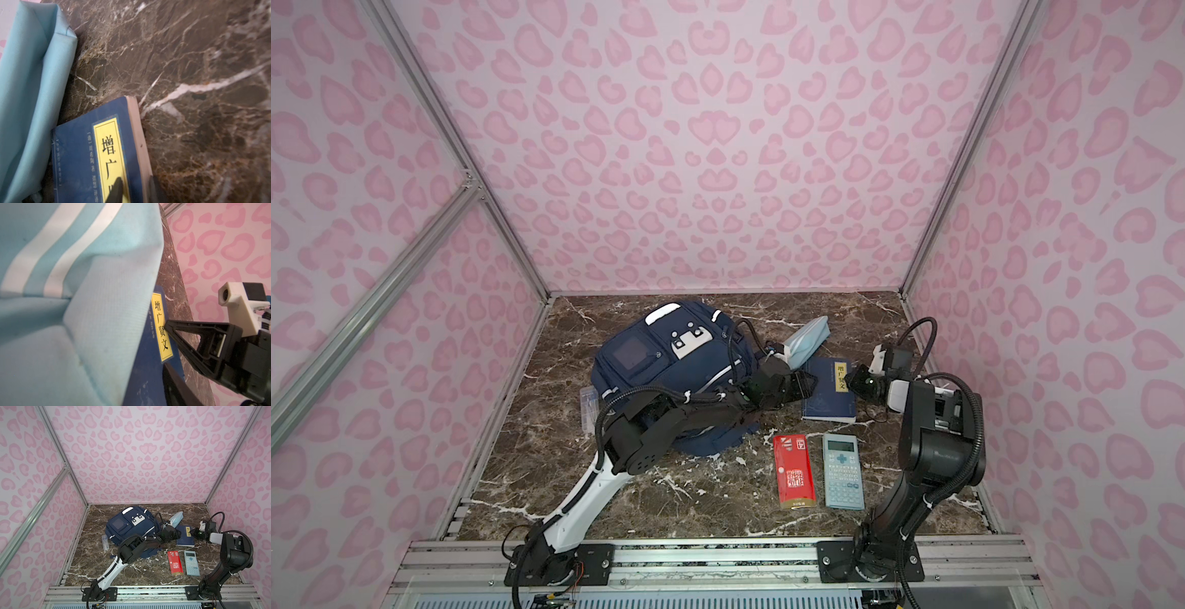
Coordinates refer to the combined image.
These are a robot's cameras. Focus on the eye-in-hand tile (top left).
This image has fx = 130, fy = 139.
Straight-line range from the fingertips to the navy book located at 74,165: three inches.
